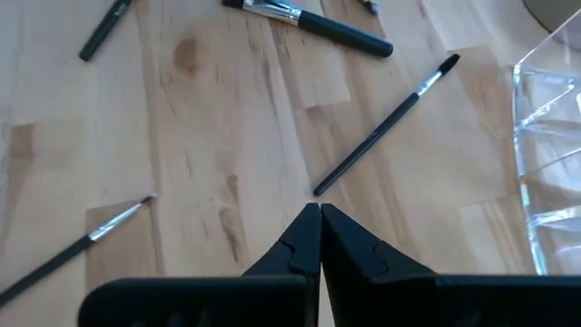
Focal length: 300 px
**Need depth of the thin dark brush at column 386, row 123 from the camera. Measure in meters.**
0.200 m

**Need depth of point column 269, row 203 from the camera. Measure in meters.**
0.177 m

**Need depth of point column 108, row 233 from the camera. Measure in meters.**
0.164 m

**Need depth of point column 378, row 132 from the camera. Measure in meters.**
0.197 m

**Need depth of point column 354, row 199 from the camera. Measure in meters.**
0.182 m

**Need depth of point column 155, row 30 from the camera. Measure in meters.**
0.216 m

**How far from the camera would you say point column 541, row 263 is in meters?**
0.176 m

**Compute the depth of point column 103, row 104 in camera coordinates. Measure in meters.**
0.192 m

